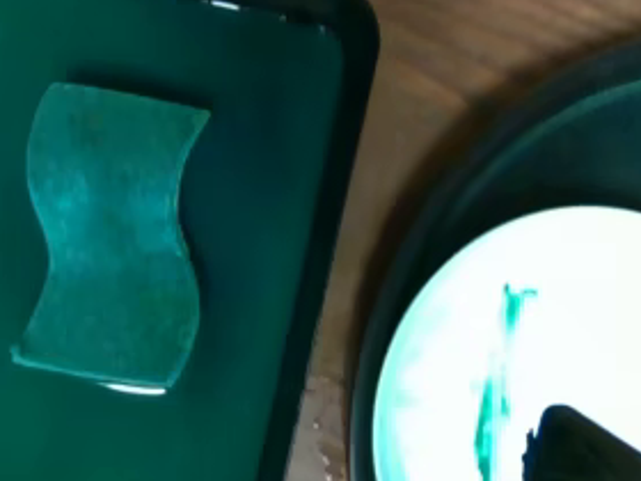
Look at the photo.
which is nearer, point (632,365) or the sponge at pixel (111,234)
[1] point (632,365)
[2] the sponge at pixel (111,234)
2
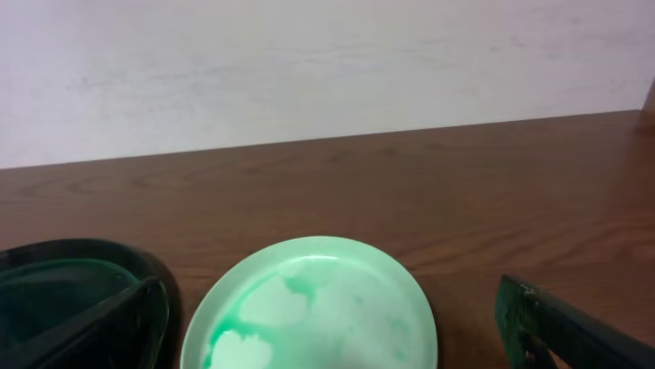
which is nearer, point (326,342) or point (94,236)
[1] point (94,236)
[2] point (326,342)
2
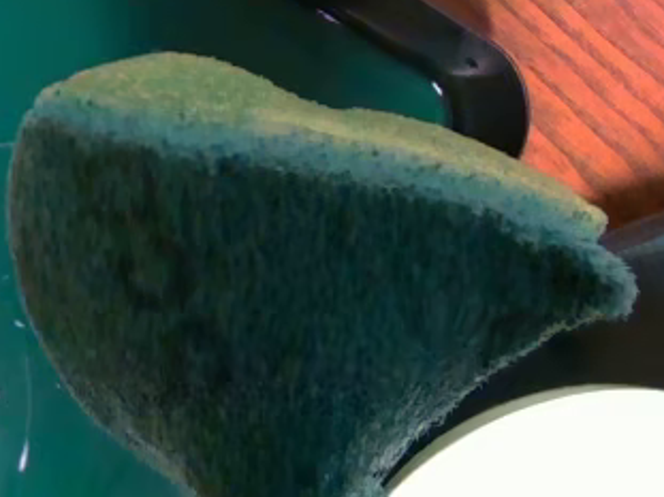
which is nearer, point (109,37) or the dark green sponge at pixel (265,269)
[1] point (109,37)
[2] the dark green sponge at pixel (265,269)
2
